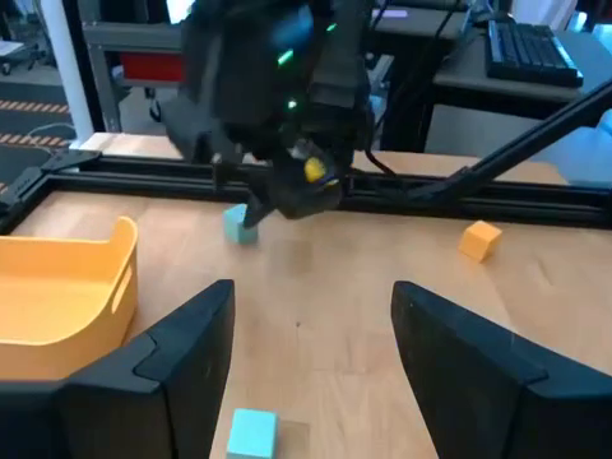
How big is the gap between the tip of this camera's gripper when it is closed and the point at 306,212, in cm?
20.8

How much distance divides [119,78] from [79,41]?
26.1 centimetres

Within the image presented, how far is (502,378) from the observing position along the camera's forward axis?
6.4 cm

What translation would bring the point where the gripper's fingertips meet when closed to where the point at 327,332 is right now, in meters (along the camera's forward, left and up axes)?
(0.262, -0.016, -0.072)

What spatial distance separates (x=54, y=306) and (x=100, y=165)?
10.09 inches

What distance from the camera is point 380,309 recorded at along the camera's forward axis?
1.313 ft

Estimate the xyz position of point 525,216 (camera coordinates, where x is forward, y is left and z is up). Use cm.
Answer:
(53.3, -27.3, 1.7)

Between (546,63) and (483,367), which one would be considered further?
(546,63)

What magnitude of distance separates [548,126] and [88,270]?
50.6 centimetres

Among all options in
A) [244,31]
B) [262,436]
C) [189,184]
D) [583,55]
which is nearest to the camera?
[244,31]

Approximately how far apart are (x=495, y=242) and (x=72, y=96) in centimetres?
249.5

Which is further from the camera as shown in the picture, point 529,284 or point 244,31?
point 529,284

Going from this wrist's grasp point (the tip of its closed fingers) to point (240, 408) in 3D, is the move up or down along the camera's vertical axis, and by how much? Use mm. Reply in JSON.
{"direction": "down", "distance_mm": 114}

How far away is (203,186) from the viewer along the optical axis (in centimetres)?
52.1

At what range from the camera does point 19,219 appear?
46.0 centimetres

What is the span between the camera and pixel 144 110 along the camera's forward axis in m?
2.78

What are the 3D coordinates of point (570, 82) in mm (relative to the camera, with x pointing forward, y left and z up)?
(753, -461, 258)

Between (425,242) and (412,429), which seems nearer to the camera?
(412,429)

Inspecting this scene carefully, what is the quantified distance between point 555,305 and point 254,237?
0.32 m

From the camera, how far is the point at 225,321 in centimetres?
9.0

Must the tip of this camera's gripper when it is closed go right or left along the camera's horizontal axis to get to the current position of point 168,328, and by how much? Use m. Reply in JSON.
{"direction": "left", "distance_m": 0.028}

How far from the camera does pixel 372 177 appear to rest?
0.55m

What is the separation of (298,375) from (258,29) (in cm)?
25.3

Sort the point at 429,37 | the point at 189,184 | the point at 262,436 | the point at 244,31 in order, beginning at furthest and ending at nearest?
1. the point at 429,37
2. the point at 189,184
3. the point at 262,436
4. the point at 244,31

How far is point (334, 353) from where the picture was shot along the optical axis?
1.158 feet

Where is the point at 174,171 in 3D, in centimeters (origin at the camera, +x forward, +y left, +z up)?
(55.6, 18.2, 8.0)

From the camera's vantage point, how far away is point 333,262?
0.45 metres
